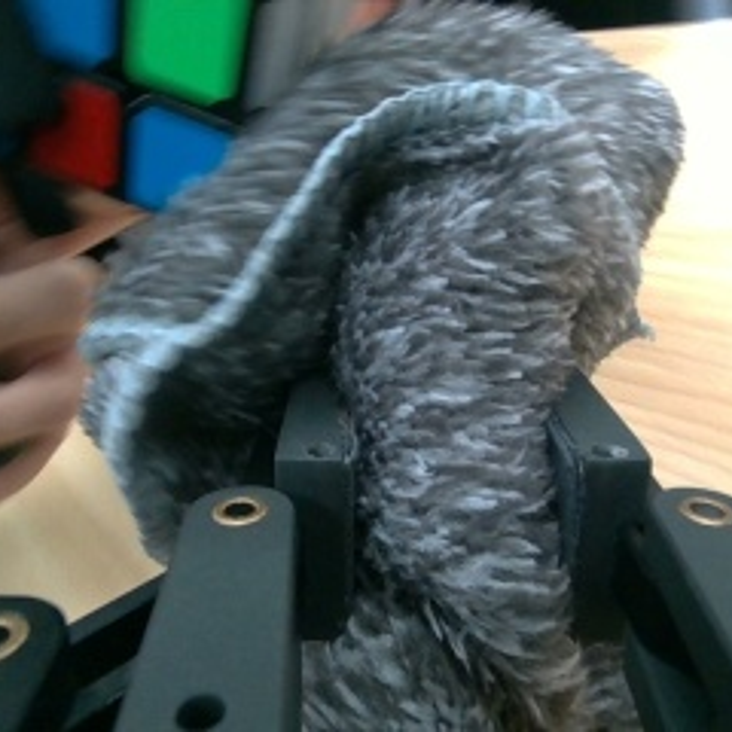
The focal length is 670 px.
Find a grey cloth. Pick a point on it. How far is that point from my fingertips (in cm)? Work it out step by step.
Where the fingertips would meet: at (432, 404), depth: about 11.2 cm
Grey cloth: at (407, 288), depth: about 8.3 cm
Forward = object depth - fingertip depth = 8.3 - 11.2 = -2.9 cm
Right of the fingertips: about -0.5 cm
Down from the fingertips: about -1.6 cm
Straight-line distance = sqrt(forward^2 + right^2 + down^2) = sqrt((-2.9)^2 + (-0.5)^2 + (-1.6)^2) = 3.3 cm
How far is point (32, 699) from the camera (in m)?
0.049
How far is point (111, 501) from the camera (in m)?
0.300
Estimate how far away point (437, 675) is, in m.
0.076
